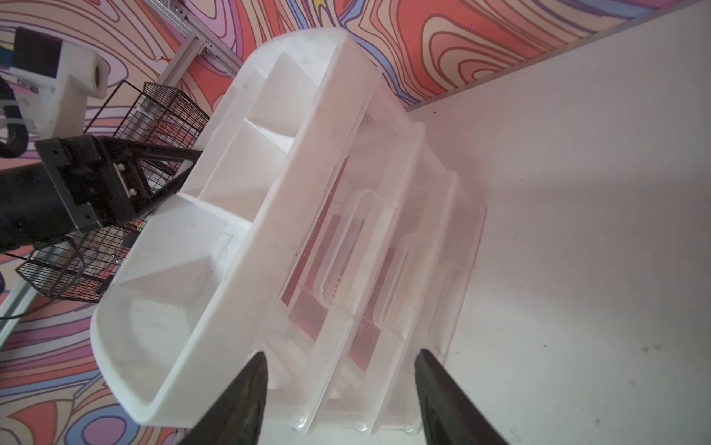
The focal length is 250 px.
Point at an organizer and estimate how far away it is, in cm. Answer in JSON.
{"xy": [300, 184], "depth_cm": 13.8}
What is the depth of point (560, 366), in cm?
19.1
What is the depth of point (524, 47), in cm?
35.3
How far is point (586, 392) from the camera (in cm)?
17.6
